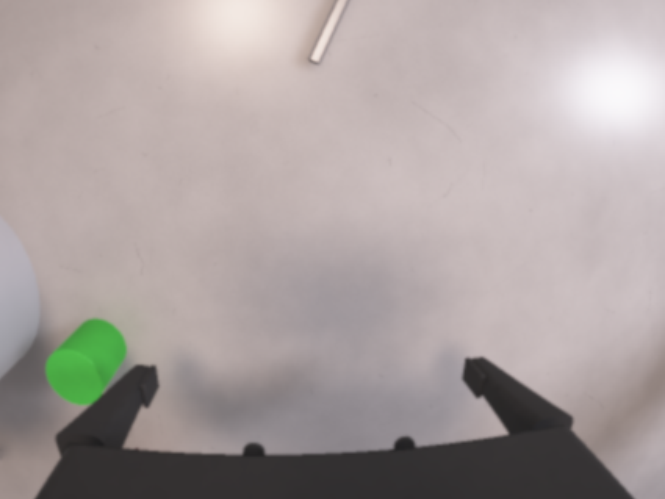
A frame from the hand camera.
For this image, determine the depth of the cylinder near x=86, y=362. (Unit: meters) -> About 0.145 m from the camera.
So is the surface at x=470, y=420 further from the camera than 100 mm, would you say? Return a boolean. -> true
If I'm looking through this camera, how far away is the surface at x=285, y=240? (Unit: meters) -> Somewhere near 0.175 m.
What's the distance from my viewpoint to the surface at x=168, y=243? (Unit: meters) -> The camera is 0.169 m from the surface at x=168, y=243.
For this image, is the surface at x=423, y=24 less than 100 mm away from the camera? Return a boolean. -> false
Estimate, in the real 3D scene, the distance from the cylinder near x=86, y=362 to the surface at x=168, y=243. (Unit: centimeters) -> Approximately 5.9 cm.
